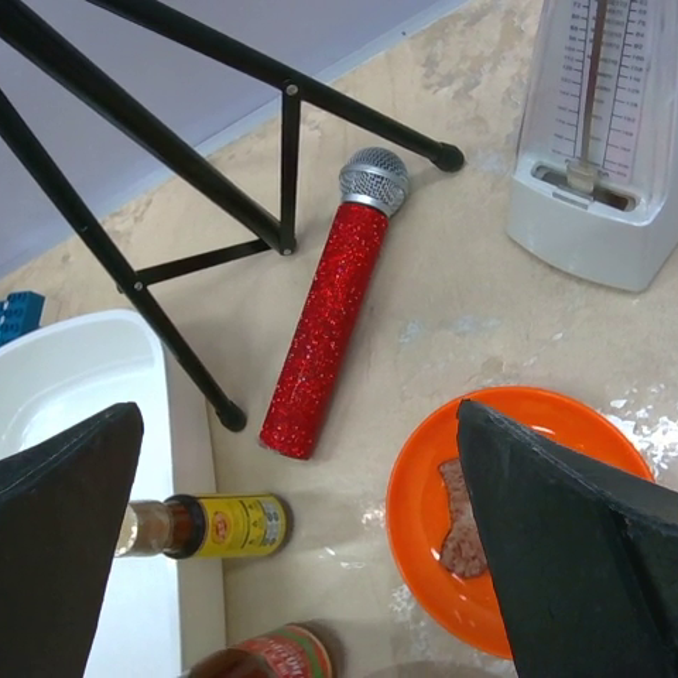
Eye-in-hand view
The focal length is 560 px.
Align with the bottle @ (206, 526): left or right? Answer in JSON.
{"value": "left"}

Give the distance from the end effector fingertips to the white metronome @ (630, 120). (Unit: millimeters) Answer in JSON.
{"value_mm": 213}

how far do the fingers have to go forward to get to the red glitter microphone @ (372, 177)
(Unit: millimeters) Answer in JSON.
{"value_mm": 256}

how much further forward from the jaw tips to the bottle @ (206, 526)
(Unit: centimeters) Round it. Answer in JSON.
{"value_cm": 4}

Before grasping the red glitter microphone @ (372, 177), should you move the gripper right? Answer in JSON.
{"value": true}

